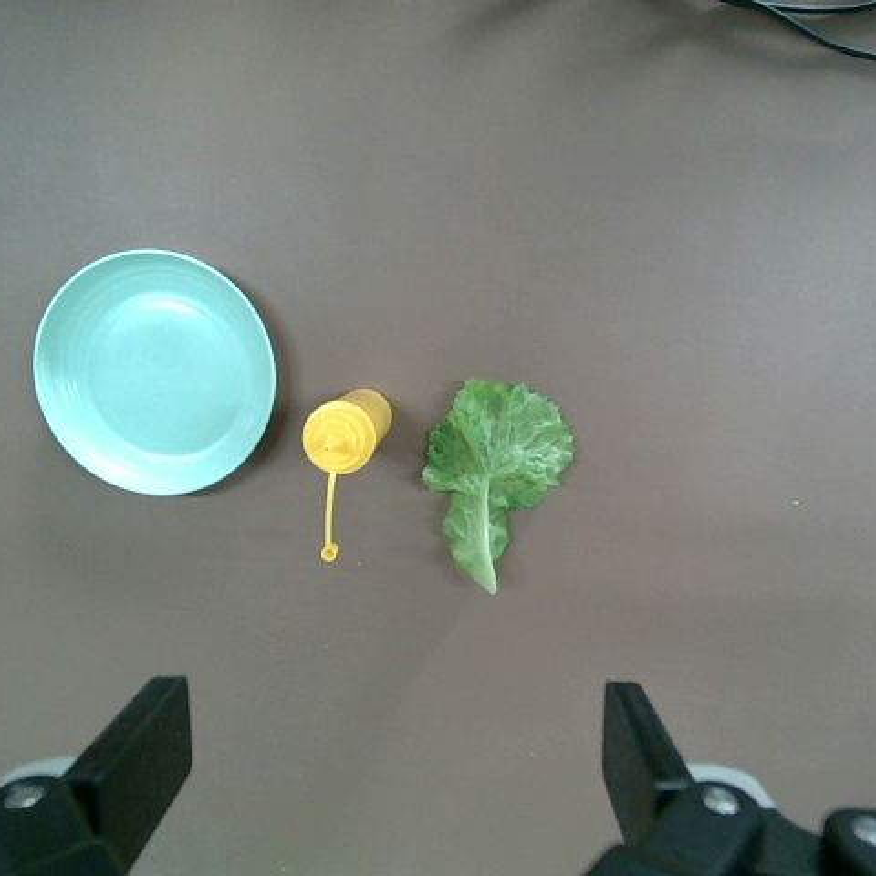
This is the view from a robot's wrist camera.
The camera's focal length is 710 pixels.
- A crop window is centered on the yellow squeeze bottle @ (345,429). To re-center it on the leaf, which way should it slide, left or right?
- Right.
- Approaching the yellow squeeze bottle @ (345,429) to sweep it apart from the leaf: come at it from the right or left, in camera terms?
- Right.
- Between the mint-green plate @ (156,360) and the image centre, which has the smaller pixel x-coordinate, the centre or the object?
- The object.
